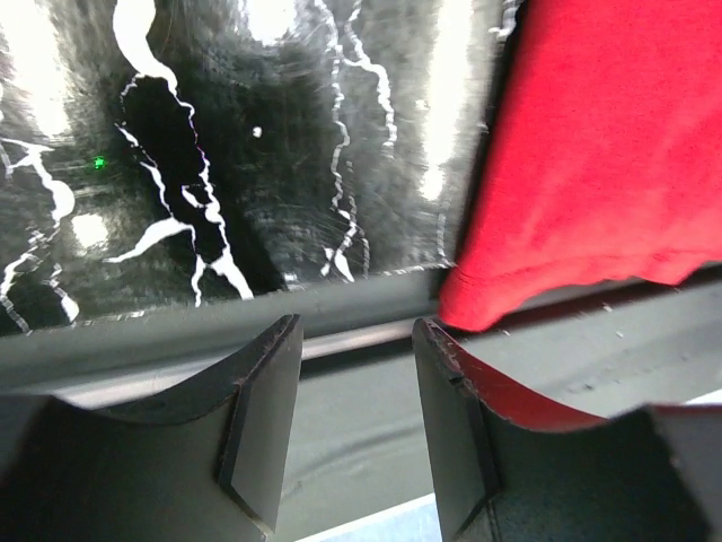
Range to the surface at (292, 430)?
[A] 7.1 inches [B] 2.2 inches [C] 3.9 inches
A
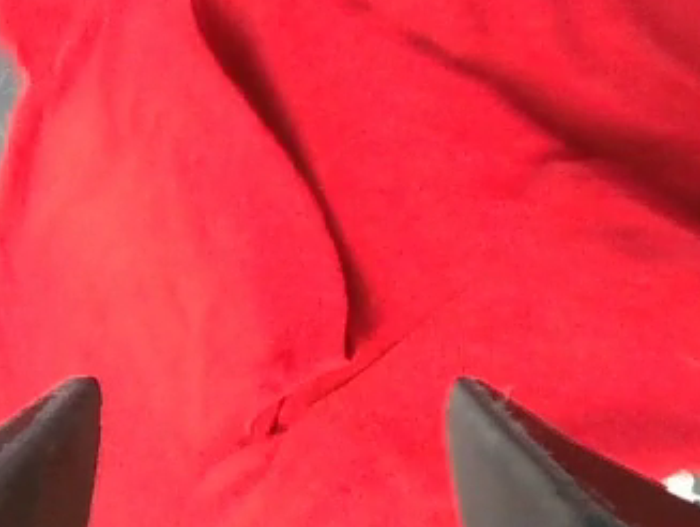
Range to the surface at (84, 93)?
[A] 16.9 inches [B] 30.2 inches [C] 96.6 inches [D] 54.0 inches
A
